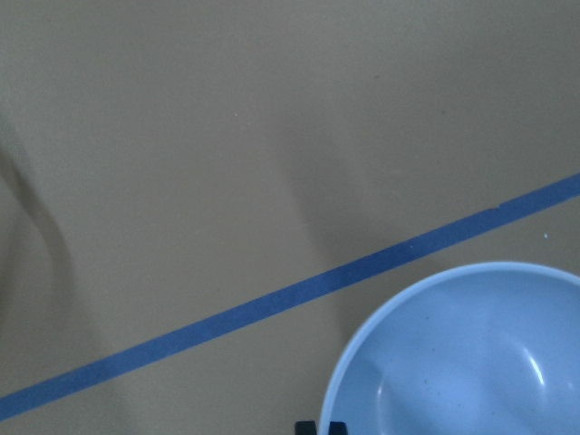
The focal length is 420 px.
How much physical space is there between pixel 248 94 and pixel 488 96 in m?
0.12

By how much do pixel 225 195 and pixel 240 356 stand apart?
0.08 m

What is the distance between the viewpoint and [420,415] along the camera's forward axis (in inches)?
7.58

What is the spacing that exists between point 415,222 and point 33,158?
0.18 metres

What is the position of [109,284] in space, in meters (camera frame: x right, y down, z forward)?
(-0.083, 0.030, 0.194)

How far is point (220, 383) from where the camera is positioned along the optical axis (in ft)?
0.64

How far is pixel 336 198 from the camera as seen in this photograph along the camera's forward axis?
199 mm

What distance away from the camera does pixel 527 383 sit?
190mm

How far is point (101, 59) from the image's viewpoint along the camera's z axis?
19.5 centimetres

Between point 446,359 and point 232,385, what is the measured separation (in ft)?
0.33

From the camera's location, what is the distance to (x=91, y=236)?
19.4 centimetres

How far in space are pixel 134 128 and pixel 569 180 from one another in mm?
209

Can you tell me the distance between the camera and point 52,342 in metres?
0.19

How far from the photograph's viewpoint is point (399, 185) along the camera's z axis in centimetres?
20.0

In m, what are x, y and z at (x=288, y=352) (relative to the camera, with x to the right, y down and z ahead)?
(-0.001, 0.063, 0.197)

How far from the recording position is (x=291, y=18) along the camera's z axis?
0.653 feet

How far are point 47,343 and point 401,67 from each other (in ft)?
0.69

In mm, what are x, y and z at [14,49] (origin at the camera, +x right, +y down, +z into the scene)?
(-128, -79, 193)
